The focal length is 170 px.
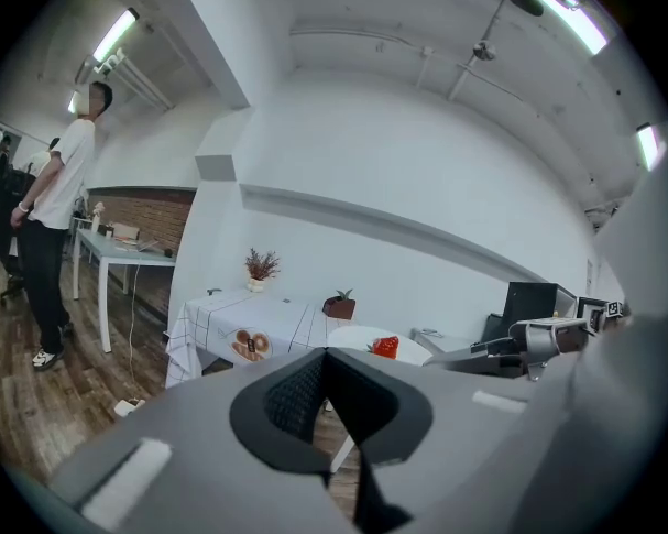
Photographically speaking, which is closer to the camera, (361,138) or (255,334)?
(255,334)

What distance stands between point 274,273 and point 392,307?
0.900 m

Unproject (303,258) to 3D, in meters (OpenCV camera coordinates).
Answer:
(-0.223, -0.064, 1.186)

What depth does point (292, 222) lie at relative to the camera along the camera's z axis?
1202 millimetres

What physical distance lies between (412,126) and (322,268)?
55.04 inches

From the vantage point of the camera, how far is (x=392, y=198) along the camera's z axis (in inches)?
41.04

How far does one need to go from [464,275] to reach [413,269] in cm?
48.7

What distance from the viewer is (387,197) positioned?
1.043 meters

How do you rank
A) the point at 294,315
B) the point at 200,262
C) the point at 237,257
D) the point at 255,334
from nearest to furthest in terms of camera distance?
the point at 255,334 < the point at 294,315 < the point at 200,262 < the point at 237,257

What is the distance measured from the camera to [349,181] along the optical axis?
3.456 feet

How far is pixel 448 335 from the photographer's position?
114.0 cm

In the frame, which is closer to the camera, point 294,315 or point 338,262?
point 294,315

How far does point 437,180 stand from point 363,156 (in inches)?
22.52

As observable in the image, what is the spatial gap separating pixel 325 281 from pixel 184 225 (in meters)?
1.520

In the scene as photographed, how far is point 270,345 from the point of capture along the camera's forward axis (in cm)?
46.7

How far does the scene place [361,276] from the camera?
117.4 cm

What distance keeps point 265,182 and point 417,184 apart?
108.0 centimetres

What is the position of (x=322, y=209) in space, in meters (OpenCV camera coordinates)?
(-0.081, -0.429, 1.204)

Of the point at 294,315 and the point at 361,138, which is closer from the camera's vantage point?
the point at 294,315

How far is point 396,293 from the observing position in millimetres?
1164

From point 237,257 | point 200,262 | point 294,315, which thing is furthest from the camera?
point 237,257

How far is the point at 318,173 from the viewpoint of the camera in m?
1.061

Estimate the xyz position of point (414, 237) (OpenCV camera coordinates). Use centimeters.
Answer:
(61.0, -22.7, 118.5)
